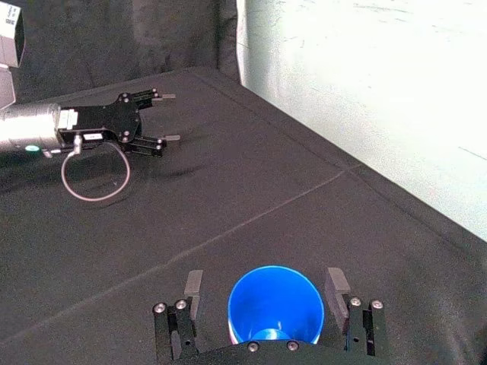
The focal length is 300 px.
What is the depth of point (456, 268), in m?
0.34
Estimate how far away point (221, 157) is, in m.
0.51
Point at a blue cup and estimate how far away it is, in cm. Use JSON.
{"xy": [275, 302], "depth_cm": 26.9}
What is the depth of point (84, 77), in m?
0.71
